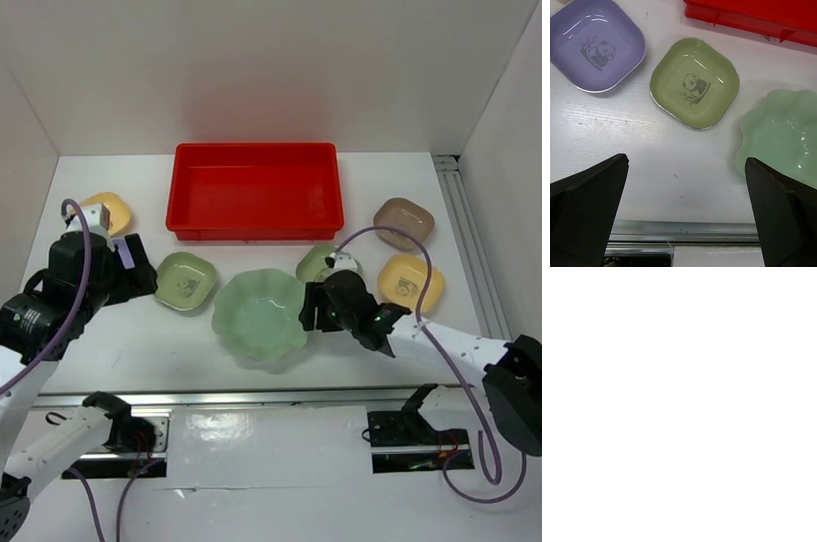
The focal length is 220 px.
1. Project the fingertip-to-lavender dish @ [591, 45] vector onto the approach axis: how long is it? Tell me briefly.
27.7 cm from the fingertips.
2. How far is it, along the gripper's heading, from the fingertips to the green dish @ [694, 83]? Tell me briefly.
Estimated 25.6 cm.
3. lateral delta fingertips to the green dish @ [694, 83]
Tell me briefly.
That's 0.4 cm to the right.
